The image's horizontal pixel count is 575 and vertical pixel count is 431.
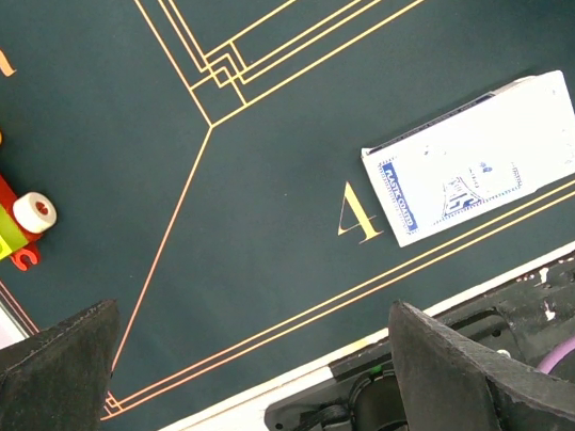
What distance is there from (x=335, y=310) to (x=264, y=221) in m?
0.087

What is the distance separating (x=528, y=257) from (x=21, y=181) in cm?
36.7

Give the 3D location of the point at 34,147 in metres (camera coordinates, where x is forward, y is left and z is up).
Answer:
(0.322, 0.180, 0.048)

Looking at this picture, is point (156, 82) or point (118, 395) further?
point (118, 395)

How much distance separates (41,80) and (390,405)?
32.3 cm

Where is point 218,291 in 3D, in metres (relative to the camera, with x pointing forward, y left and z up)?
(0.343, 0.052, -0.058)

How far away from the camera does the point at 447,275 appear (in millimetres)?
329

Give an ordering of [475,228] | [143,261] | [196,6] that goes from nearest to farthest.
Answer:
[196,6] → [475,228] → [143,261]

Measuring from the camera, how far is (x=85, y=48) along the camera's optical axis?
11.91 inches

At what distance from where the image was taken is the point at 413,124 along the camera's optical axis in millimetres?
303

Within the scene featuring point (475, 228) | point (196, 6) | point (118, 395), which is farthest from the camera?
point (118, 395)

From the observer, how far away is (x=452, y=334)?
4.42 inches

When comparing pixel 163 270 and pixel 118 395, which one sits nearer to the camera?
pixel 163 270

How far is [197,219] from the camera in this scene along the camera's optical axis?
32.9 centimetres

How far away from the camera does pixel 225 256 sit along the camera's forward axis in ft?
1.100

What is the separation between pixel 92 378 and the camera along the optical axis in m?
0.121

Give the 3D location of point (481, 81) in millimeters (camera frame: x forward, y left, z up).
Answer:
(294, -122, 84)

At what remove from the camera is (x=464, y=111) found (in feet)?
0.924

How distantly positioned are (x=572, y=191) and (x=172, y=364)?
319 mm

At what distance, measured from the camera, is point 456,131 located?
0.284 metres

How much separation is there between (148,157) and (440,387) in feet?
0.870

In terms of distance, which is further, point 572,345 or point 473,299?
point 473,299

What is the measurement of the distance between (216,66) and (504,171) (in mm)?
195
